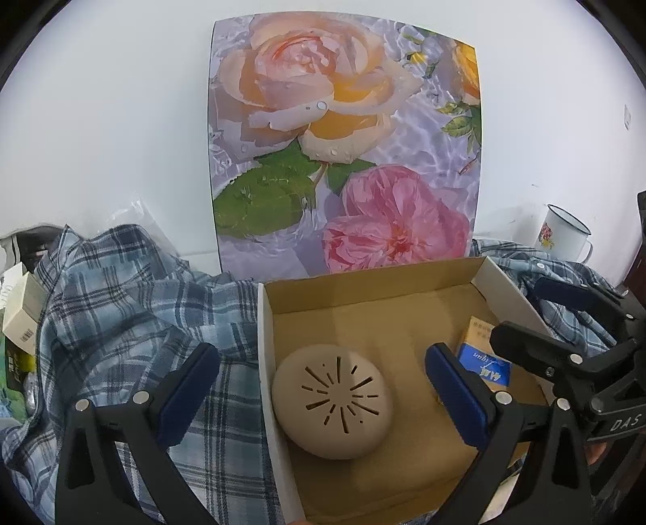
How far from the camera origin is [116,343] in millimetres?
162

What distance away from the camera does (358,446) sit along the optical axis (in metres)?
0.114

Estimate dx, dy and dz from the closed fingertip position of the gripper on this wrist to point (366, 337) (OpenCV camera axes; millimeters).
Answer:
(36, 19, 68)

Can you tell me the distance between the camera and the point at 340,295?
0.215 meters

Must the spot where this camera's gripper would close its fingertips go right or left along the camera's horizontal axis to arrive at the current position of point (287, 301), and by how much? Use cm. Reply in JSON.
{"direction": "left", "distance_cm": 2.9}

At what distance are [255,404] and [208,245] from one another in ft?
0.720

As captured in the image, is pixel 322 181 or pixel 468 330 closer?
pixel 468 330

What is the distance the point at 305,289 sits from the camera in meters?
0.202

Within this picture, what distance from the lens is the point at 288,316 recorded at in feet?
0.693

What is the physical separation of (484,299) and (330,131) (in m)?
0.239

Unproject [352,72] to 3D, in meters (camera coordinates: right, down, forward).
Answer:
(0.028, -0.189, 0.176)

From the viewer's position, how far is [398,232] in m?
0.252

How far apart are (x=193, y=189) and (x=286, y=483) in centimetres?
29.1

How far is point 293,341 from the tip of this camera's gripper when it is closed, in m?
0.068

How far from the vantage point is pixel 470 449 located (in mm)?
119

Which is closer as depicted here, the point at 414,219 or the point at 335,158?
the point at 335,158

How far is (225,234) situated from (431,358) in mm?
211

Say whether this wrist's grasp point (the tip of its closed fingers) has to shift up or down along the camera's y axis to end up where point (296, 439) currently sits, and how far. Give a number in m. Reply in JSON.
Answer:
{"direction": "down", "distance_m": 0.054}

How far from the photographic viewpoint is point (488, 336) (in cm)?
17.6

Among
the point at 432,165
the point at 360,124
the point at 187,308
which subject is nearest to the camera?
the point at 187,308

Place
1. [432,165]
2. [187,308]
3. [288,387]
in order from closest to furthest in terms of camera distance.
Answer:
[288,387] < [187,308] < [432,165]

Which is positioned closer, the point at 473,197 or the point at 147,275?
the point at 147,275

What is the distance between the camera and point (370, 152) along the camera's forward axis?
214 mm

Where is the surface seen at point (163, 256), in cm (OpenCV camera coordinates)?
(-17.4, -1.8, 23.1)

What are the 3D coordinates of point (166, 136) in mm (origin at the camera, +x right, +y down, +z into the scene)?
(-174, -152, 205)

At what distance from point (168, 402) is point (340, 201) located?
21.4cm

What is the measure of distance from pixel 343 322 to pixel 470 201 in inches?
7.93
